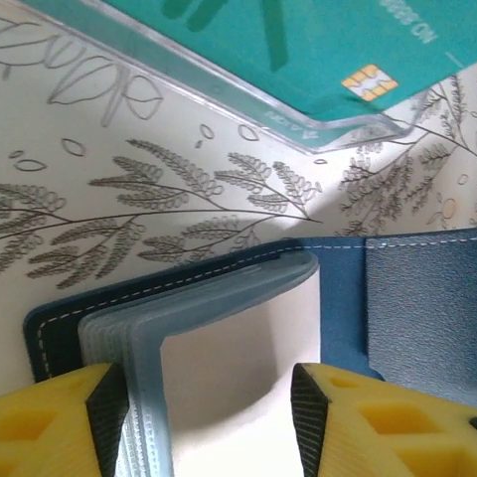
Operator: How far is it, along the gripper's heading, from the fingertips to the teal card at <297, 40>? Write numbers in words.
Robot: twenty millimetres
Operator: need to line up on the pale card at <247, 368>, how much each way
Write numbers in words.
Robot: right by ten millimetres, up by zero millimetres
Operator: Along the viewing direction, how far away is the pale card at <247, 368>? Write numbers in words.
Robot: ninety-seven millimetres
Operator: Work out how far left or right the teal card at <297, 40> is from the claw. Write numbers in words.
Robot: right by eighteen millimetres
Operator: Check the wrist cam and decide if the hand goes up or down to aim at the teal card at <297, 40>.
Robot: up
